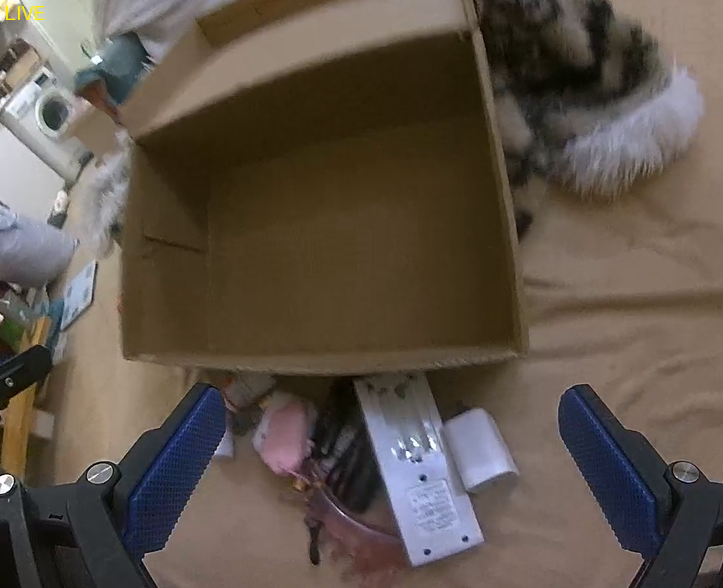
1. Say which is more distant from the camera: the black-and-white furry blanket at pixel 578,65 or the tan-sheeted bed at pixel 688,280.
The black-and-white furry blanket, I'd say.
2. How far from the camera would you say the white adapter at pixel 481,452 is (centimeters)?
19.6 centimetres or so.
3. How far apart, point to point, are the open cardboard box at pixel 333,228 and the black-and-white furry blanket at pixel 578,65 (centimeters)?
Best guess: 25.1 centimetres.
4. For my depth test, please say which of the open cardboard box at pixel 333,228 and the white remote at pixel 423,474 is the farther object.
The open cardboard box is the more distant one.
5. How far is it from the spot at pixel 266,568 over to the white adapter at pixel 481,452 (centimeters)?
Estimated: 18.0 centimetres.
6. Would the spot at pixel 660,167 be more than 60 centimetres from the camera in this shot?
No.
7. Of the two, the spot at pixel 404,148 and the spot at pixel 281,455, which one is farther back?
It would be the spot at pixel 404,148.
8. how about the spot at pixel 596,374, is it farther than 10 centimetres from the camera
Yes.
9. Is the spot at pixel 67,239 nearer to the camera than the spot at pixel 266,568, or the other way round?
That would be the spot at pixel 266,568.
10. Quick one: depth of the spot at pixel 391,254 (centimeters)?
About 29.6 centimetres from the camera.
